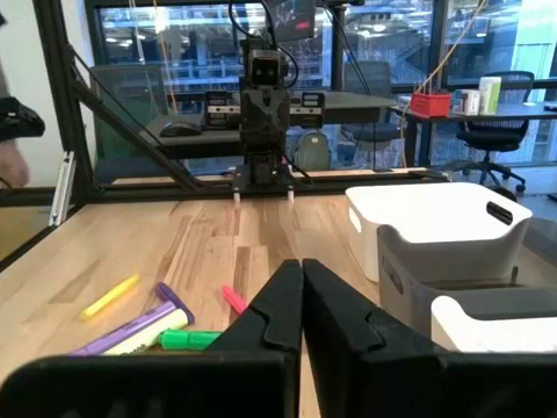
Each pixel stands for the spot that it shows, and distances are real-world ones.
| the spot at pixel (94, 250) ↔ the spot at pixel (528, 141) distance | 464.1 centimeters |
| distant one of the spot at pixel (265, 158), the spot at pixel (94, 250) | The spot at pixel (265, 158) |
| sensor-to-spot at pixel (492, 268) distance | 44.1 centimeters |
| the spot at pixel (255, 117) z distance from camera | 54.2 centimeters |
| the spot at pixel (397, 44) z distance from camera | 349.9 centimeters |
